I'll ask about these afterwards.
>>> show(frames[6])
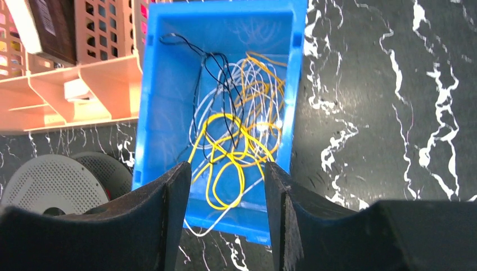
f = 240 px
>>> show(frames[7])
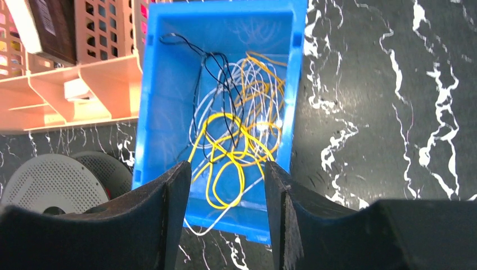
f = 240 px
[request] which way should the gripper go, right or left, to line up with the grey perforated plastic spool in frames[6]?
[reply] left
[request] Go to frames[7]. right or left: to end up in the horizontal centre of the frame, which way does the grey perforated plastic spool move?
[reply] right
